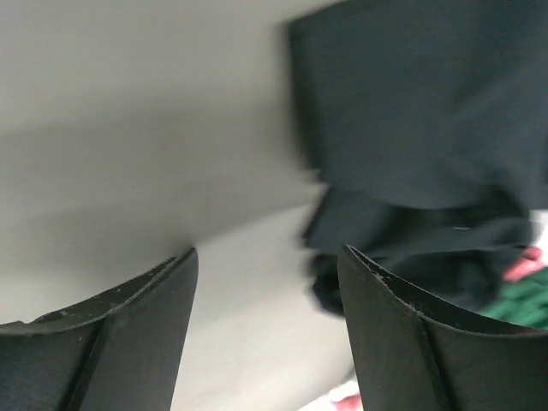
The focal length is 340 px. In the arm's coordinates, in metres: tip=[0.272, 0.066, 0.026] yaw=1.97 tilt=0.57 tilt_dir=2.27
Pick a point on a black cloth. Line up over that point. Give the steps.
Black cloth: at (421, 96)
Where the gripper would land: (249, 233)
Offset right in the image: about 0.076 m
Offset up in the image: about 0.058 m
Image right, in the arm's axes = (cos(yaw), sin(yaw)) = (cos(1.97), sin(1.97)) = (-0.389, 0.921)
Image up, in the arm's axes = (-sin(yaw), cos(yaw)) = (-0.921, -0.389)
Move = offset right * image right + offset up * image up = 0.076 * (-0.389, 0.921) + 0.058 * (-0.921, -0.389) = (-0.083, 0.047) m
Goal = tip + move = (0.272, 0.066) + (-0.083, 0.047) = (0.189, 0.113) m
Distance to move = sqrt((-0.083)^2 + 0.047^2) = 0.095 m
Already lined up (within 0.02 m)? 0.095 >= 0.02, so no
